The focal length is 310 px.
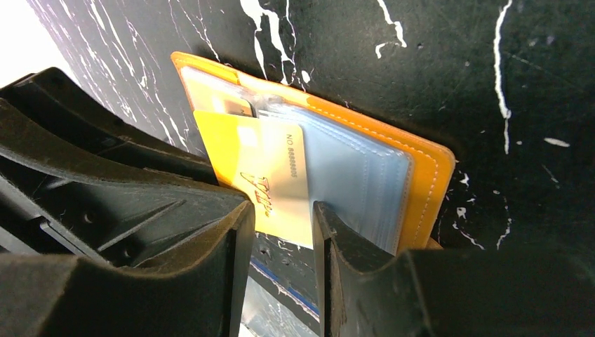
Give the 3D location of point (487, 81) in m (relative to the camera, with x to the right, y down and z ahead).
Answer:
(0.046, -0.022, 0.073)

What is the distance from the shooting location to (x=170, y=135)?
297 millimetres

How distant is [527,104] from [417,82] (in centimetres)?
2.7

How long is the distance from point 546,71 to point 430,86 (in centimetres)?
2.6

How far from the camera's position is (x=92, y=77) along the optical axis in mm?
426

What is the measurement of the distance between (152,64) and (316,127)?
17.5 cm

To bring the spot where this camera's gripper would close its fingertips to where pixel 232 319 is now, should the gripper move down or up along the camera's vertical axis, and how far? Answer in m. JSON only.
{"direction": "down", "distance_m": 0.033}

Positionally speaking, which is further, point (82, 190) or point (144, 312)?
point (82, 190)

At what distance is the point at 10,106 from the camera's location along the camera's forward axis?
128 millimetres

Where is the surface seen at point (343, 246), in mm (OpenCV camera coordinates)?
(13, 21, 87)

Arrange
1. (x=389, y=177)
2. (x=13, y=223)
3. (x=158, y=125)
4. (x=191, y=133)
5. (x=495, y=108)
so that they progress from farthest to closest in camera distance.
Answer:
1. (x=158, y=125)
2. (x=191, y=133)
3. (x=13, y=223)
4. (x=389, y=177)
5. (x=495, y=108)

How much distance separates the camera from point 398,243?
0.396ft

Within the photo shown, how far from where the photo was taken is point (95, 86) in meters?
0.444

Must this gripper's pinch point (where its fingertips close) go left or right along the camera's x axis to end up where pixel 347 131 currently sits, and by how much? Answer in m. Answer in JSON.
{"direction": "right", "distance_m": 0.026}

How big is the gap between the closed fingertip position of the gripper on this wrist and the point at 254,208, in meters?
0.019

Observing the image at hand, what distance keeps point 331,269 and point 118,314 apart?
0.187 ft

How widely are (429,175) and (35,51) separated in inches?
26.61

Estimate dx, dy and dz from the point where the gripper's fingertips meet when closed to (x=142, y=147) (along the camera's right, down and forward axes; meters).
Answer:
(-0.075, -0.030, 0.013)

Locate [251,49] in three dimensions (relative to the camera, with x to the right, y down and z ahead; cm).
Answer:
(-2.0, -5.3, 13.2)

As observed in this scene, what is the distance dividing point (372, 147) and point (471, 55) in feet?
0.130

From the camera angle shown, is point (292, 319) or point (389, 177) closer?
point (389, 177)

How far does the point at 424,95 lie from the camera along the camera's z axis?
0.086m

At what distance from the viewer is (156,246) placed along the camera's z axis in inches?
6.67

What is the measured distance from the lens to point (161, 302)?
51 millimetres

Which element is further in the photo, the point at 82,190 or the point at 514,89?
the point at 82,190

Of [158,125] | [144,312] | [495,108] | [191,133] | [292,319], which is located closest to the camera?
[144,312]

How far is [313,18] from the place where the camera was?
0.099 metres
